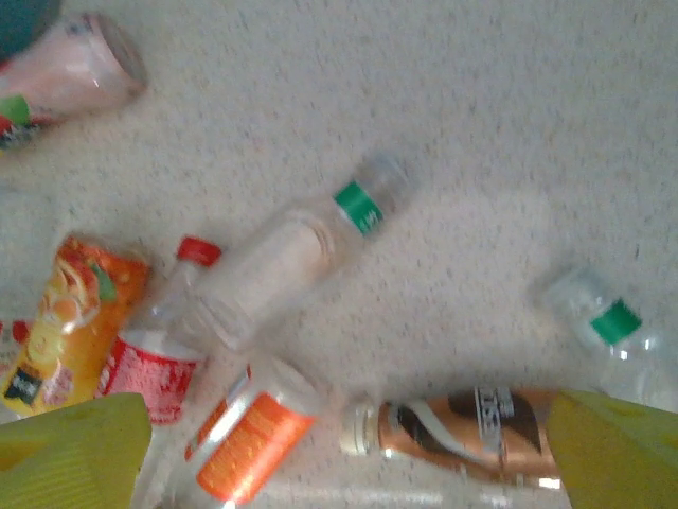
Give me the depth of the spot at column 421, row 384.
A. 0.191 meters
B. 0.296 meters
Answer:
B
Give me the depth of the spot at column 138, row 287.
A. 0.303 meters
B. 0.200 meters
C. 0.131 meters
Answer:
A
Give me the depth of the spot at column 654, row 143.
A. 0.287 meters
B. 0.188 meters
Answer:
A
